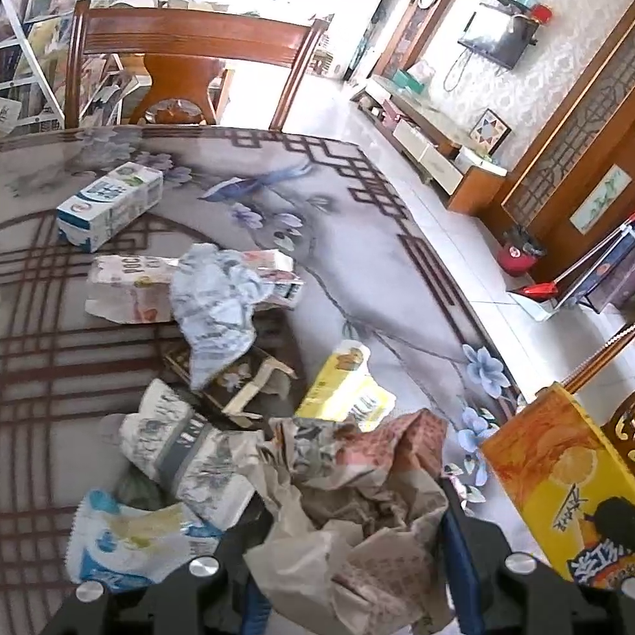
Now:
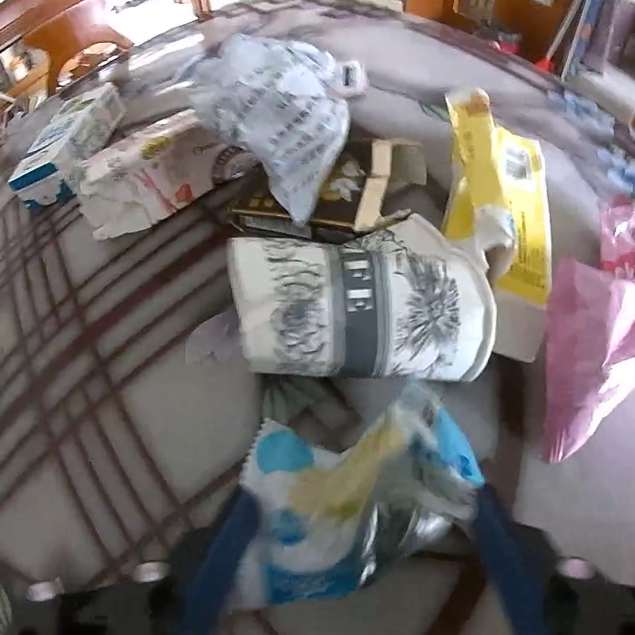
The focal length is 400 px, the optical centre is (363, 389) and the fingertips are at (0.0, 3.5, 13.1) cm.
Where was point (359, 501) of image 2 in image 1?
[153, 540]
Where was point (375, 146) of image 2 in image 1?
[265, 362]
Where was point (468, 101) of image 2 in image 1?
[345, 354]
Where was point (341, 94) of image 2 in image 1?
[277, 301]
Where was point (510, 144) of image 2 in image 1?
[367, 393]
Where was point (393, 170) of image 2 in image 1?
[268, 382]
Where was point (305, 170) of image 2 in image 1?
[208, 362]
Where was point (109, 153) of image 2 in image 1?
[117, 268]
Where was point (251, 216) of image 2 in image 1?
[174, 364]
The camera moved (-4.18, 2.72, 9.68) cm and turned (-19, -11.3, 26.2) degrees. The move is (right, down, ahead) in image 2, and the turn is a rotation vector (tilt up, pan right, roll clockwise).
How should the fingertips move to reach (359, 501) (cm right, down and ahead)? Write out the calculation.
Match in image 1: (153, 540)
Lens distortion: too large to triangulate
Depth by eye ≈ 10.8 cm
Right of the camera = (x − centre x) × depth / focal length = (359 − 363) × 10.8 / 400 = -0.1 cm
Down from the camera = (y − centre y) × depth / focal length = (501 − 389) × 10.8 / 400 = 3.0 cm
Offset = (right, down, depth) − fingertips = (-0.1, 3.0, 10.8) − (0.0, 3.5, 13.1) = (-0.1, -0.5, -2.3) cm
Between the fingers? yes
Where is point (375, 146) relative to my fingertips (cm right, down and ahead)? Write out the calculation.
Match in image 1: (265, 362)
Lens distortion: too large to triangulate
Depth by eye ≈ 15.8 cm
Right of the camera ≈ 0.5 cm
Down from the camera ≈ -11.1 cm
Offset = (right, down, depth) − fingertips = (0.5, -11.1, 15.8) − (0.0, 3.5, 13.1) = (0.5, -14.6, 2.7) cm
Between the fingers? no
